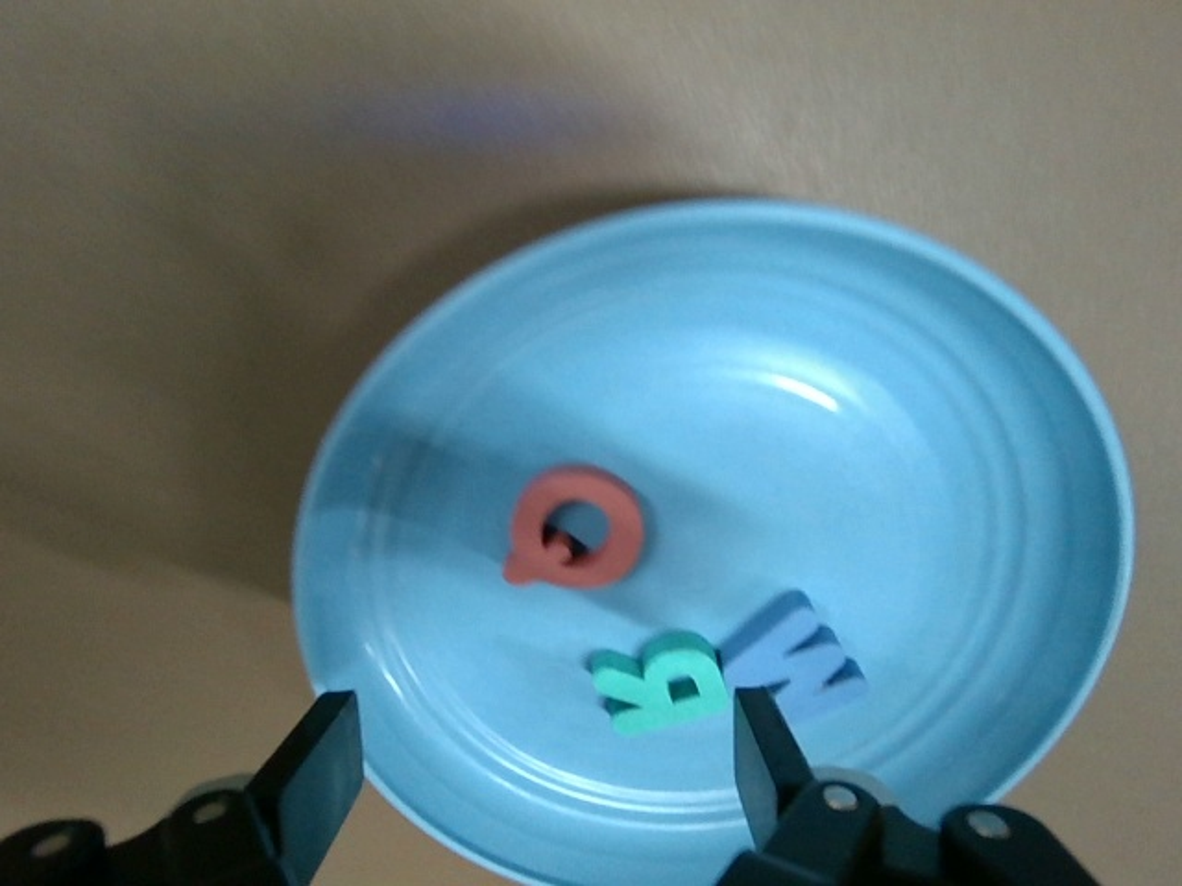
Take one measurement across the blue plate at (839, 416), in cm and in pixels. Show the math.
True span ≈ 18.7 cm
Edge pixels: (303, 649), (1112, 425)
Span in the image = √((1112 - 303)² + (649 - 425)²) = 839 px
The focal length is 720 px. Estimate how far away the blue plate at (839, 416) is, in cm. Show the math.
Distance from the camera = focal length × true span / span in the image = 720 × 18.7 / 839 = 16.0 cm
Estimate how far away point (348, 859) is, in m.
0.230
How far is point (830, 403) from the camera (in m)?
0.166
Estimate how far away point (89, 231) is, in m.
0.154
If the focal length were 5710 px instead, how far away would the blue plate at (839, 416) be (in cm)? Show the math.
Distance from the camera = focal length × true span / span in the image = 5710 × 18.7 / 839 = 127.3 cm
